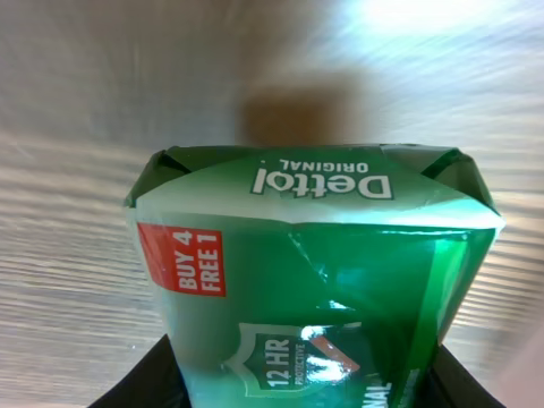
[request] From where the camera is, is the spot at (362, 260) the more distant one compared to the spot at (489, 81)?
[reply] Nope.
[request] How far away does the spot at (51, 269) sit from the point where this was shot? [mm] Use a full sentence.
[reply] From where the picture was taken, the spot at (51, 269) is about 155mm away.
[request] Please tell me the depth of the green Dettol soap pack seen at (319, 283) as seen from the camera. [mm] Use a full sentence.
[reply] Relative to the camera, the green Dettol soap pack seen at (319, 283) sits at a depth of 51mm.
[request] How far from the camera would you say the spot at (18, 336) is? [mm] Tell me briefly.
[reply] The camera is separated from the spot at (18, 336) by 180mm.
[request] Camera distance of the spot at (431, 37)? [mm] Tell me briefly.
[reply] The spot at (431, 37) is at a depth of 96mm.
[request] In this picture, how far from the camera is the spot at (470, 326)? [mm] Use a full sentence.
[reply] Along the camera's viewing axis, the spot at (470, 326) is 157mm out.
